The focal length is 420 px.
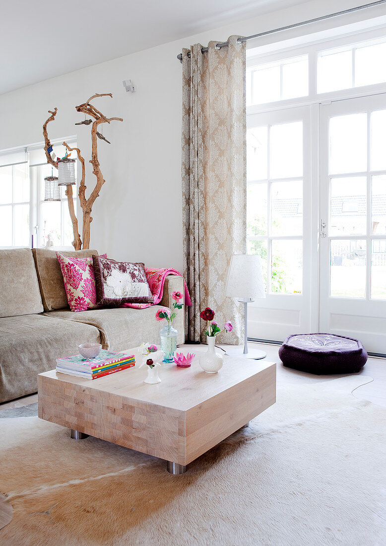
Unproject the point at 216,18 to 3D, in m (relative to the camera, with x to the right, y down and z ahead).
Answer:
(0.20, -2.17, 3.58)

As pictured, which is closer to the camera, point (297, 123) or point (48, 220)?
point (297, 123)

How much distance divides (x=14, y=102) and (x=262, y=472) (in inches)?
208

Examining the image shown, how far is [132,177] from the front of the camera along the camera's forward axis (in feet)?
14.0

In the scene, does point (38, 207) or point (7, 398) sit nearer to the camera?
point (7, 398)

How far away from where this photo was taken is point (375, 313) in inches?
129

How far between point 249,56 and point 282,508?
11.6ft

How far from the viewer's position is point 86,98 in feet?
15.1

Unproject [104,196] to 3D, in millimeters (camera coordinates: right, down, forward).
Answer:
(-945, -813, 4480)

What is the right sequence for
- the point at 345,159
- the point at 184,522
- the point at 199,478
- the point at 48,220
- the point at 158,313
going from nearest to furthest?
the point at 184,522, the point at 199,478, the point at 158,313, the point at 345,159, the point at 48,220

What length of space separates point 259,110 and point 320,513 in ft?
10.7

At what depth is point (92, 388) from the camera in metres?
1.63

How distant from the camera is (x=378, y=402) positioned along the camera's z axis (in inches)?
88.8

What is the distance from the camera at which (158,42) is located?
401 cm

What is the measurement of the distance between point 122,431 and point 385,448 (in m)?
1.08

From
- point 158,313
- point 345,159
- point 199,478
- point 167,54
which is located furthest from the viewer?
point 167,54

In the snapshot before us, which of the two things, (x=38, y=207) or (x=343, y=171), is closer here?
(x=343, y=171)

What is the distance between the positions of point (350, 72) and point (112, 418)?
10.5ft

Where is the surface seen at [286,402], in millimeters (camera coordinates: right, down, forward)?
(502, 696, 2254)

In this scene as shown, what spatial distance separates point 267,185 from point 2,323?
7.93 feet

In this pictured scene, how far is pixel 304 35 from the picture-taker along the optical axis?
10.9ft

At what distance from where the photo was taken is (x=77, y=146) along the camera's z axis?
4.70m

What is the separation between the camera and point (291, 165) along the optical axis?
3.60 meters
